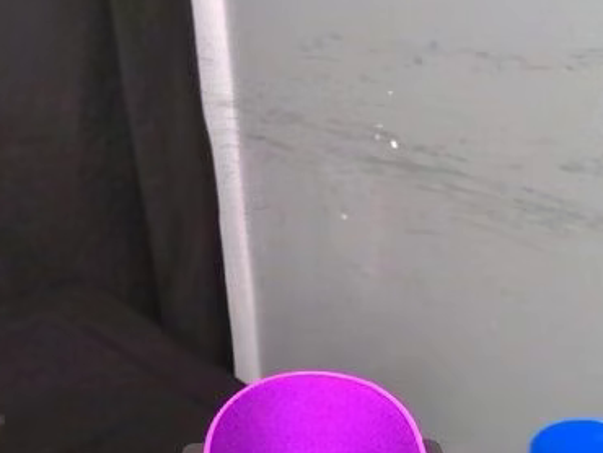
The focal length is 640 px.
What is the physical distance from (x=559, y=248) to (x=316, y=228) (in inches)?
14.52

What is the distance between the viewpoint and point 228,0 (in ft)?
3.098

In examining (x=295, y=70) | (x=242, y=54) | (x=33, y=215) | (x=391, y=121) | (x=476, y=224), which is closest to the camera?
(x=476, y=224)

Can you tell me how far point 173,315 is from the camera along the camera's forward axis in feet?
3.239

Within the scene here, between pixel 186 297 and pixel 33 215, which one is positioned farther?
pixel 186 297

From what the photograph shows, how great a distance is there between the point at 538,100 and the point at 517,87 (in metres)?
0.025

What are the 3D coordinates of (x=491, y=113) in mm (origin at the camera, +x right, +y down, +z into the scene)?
(190, -113, 663)

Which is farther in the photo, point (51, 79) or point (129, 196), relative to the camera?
point (129, 196)

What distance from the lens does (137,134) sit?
2.877 ft

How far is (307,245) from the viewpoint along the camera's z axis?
95.8 centimetres

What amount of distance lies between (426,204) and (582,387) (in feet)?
0.842

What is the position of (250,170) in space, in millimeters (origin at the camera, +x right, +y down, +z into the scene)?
(-82, -88, 1021)

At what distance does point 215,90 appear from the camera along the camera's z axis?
1.002 metres

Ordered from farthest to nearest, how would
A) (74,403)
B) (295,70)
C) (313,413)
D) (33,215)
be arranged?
1. (295,70)
2. (33,215)
3. (74,403)
4. (313,413)

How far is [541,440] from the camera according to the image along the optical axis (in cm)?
29.2

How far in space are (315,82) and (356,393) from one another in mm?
727

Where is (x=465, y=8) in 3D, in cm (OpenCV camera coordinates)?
(16.1, -21.5, 65.6)

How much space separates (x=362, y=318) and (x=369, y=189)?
193mm

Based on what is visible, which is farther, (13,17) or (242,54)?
(242,54)

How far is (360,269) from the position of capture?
0.880 m

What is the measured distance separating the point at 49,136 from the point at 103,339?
0.274m

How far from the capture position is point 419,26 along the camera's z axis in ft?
2.307

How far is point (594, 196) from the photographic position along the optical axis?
60.3 cm
